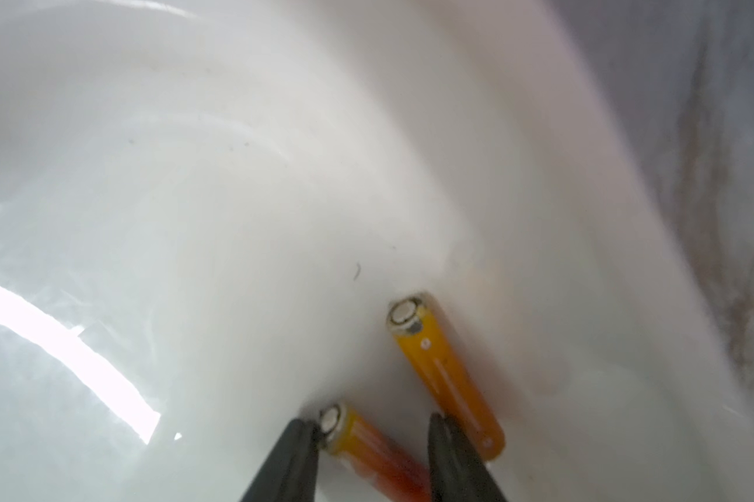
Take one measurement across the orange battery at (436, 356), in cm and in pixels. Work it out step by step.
True span ≈ 4.3 cm
Endpoints: (401, 300), (498, 454)
Span in pixels = √((498 − 401)² + (454 − 300)²) = 182 px
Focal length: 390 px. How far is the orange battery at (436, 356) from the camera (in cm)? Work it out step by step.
Depth = focal length × true span / span in pixels = 390 × 4.3 / 182 = 9.2 cm
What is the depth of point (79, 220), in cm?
7.4
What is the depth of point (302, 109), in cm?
8.0
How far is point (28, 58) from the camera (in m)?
0.069
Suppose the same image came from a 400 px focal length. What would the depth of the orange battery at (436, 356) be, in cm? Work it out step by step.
Depth = focal length × true span / span in pixels = 400 × 4.3 / 182 = 9.5 cm
